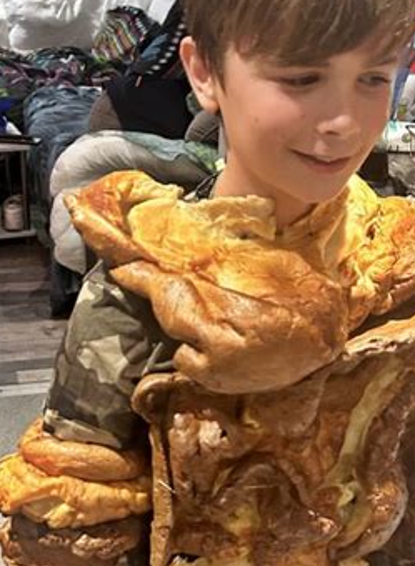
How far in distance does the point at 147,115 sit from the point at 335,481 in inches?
112

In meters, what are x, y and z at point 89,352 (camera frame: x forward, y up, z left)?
(0.69, -0.05, 0.09)

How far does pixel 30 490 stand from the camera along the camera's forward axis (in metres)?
0.68

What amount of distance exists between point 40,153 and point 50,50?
1.57 metres

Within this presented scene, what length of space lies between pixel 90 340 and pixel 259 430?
14 cm

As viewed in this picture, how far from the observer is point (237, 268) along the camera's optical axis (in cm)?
66

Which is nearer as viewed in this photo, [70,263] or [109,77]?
[70,263]

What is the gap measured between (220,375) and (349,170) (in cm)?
18

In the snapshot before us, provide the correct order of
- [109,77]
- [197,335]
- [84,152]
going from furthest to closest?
[109,77]
[84,152]
[197,335]

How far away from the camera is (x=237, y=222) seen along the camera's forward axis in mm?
691

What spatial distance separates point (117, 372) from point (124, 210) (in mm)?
125

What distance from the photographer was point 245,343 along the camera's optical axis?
0.62m

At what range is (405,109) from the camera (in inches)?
89.9

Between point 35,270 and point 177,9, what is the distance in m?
1.16

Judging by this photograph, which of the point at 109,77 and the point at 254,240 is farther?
the point at 109,77

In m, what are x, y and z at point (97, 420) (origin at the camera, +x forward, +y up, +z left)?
(0.69, -0.10, 0.08)

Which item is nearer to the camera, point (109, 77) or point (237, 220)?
point (237, 220)

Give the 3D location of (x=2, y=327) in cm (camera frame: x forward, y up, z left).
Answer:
(322, -15, 69)

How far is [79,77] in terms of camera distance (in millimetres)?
4708

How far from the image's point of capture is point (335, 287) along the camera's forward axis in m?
0.67

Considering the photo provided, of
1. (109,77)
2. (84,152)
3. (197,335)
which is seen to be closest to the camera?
(197,335)

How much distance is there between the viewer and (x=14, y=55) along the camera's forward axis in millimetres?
4889

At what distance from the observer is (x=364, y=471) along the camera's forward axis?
2.39 ft
